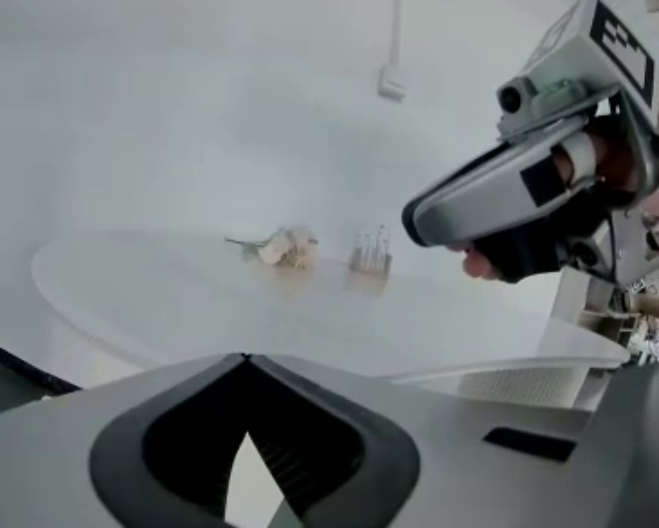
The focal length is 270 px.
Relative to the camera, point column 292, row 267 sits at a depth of 58.2 cm.
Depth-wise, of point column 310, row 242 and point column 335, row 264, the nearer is point column 310, row 242.
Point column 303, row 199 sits 76.2 cm from the camera.
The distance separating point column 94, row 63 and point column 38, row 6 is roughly 49.2 cm.
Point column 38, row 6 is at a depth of 34.7 cm.
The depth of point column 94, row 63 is 50.1 cm.
